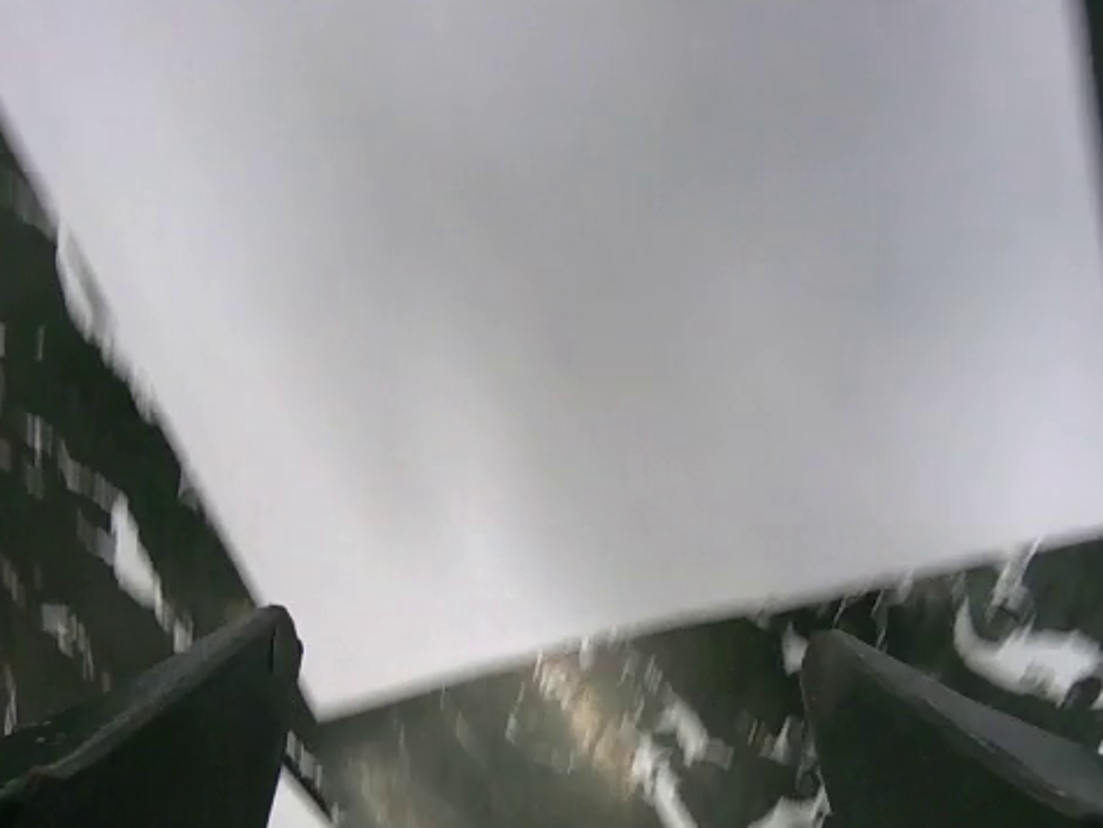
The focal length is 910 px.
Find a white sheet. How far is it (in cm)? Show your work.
Position in the image: (559, 302)
Opposite edges: (116, 342), (1100, 197)
Span in the image = √((1100 - 116)² + (342 - 197)²) = 995 px
Physical span ≈ 22.7 cm
Depth = focal length × physical span / span in the image = 910 × 22.7 / 995 = 20.8 cm
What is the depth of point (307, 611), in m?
0.249
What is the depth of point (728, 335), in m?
0.201
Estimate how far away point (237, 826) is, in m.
0.122
